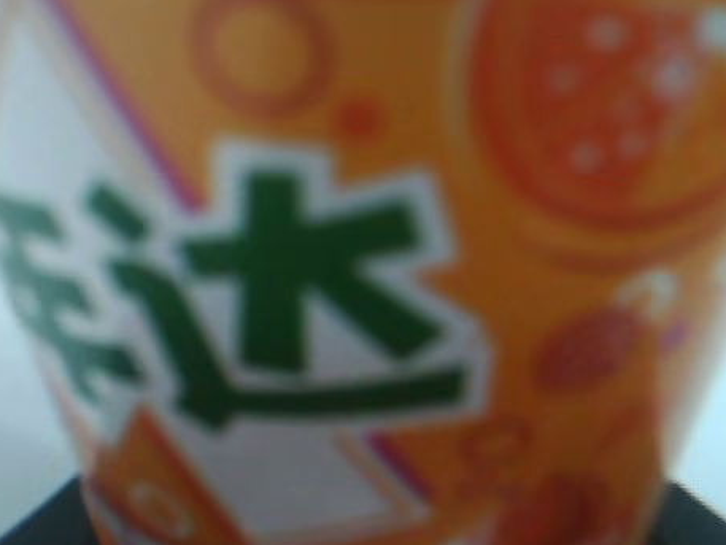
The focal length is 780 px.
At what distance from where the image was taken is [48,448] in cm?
19.3

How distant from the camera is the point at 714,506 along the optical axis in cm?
18.8

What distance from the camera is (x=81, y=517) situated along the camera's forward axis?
85mm

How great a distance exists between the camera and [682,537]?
0.272ft

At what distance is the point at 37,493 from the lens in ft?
0.603
